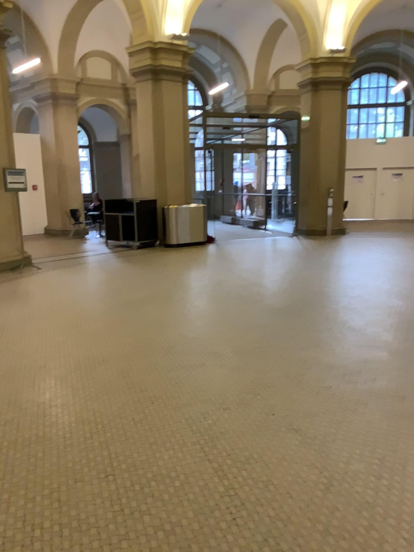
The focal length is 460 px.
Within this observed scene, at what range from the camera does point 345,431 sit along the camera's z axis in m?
2.76

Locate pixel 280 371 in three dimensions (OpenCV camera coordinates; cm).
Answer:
(58, 78, 367)

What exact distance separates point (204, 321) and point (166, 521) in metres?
2.99

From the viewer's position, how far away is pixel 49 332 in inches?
184

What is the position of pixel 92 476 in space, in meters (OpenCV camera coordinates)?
(-0.60, 1.05, 2.37)

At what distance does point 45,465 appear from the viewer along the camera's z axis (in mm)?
2471

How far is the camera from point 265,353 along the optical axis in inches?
159

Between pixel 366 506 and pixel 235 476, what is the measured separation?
0.64 m

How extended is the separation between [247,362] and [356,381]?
89 cm

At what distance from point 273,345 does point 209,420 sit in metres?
1.49

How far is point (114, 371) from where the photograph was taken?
371 cm

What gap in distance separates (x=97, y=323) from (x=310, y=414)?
274cm

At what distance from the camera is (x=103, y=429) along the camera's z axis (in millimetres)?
2824

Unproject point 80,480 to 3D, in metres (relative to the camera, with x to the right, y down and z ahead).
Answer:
(-0.66, 1.06, 2.34)

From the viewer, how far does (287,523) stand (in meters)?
2.03

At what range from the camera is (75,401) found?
10.5ft

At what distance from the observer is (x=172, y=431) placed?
280cm
